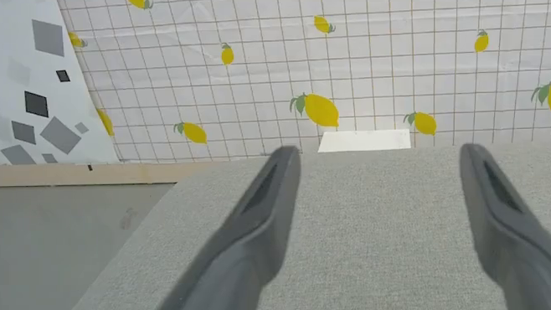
Give the 3D distance separating the surface at x=167, y=245 and the surface at x=48, y=152.
[A] 36.3 inches
[B] 152.7 inches
[C] 74.4 inches
Answer: A
Tell me the distance between the camera and the surface at x=133, y=157.
[A] 45.2 inches
[B] 29.4 inches
[C] 69.4 inches
Answer: A
closer one? the surface at x=48, y=152 / the surface at x=118, y=59
[A] the surface at x=118, y=59
[B] the surface at x=48, y=152
Answer: A
Estimate the real-world distance between the surface at x=146, y=96 and the surface at x=133, y=157.
[A] 18.6 inches
[B] 7.3 inches
[C] 11.7 inches
[D] 4.6 inches
Answer: B
between the surface at x=84, y=261 and the surface at x=167, y=245 which is further from camera
[A] the surface at x=84, y=261
[B] the surface at x=167, y=245
Answer: A
Say the depth of the surface at x=303, y=76.
[A] 18.5 inches
[B] 26.0 inches
[C] 13.2 inches
[D] 36.5 inches
Answer: D
